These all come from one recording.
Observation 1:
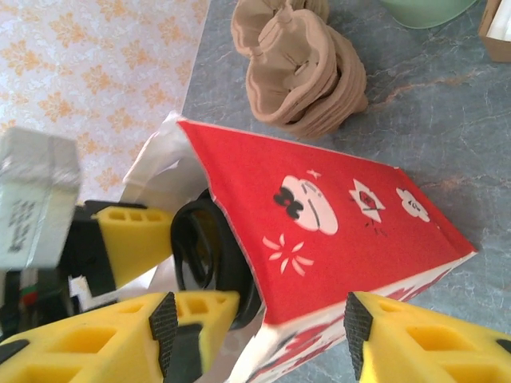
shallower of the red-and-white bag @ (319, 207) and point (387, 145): red-and-white bag @ (319, 207)
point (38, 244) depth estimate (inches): 4
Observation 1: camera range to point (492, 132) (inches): 11
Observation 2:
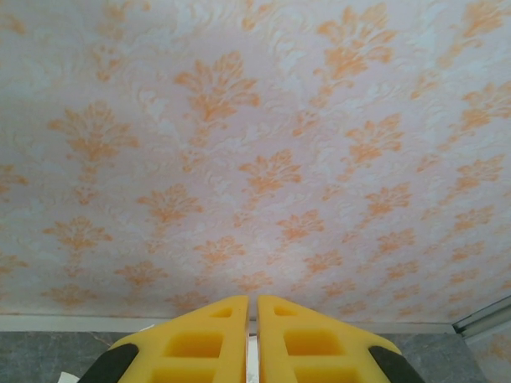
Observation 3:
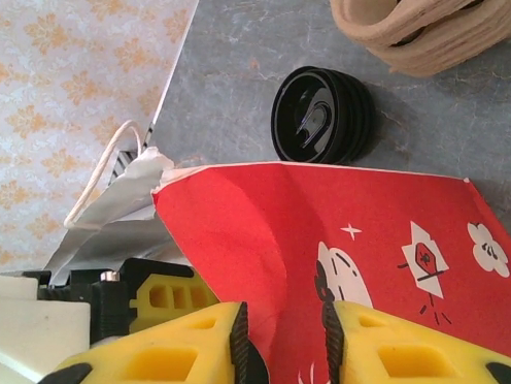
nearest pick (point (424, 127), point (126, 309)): point (126, 309)
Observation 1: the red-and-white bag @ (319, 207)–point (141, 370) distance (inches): 5
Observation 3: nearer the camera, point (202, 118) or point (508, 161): point (508, 161)
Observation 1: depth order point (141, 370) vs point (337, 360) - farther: point (337, 360)
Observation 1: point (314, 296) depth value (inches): 5
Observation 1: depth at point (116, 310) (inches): 3
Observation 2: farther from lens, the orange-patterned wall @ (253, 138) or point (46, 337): point (46, 337)
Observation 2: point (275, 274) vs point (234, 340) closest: point (234, 340)
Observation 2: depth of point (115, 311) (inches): 17
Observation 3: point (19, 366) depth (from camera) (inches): 4
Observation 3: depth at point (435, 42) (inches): 9
